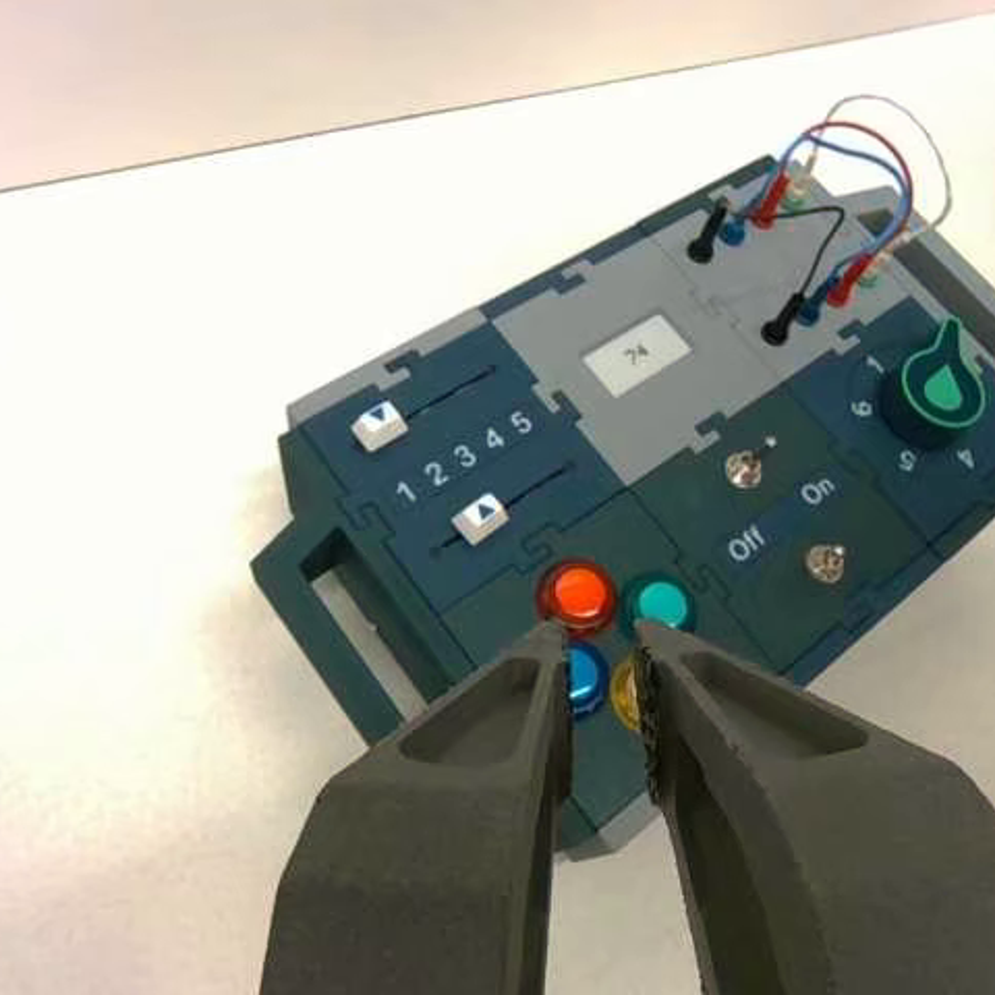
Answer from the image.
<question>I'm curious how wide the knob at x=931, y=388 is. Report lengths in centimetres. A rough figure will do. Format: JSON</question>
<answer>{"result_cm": 5}</answer>
